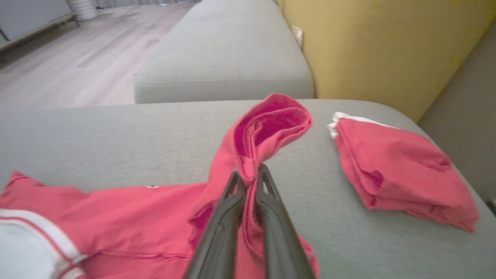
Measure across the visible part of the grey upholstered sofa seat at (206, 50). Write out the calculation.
Actual size: about 49.4 cm
Edges: (154, 52), (298, 47)
Apparent size = sqrt((298 - 154)^2 + (52 - 47)^2) = 144 px
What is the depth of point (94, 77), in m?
1.310
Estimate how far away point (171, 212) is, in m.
0.212
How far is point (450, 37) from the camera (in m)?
0.376
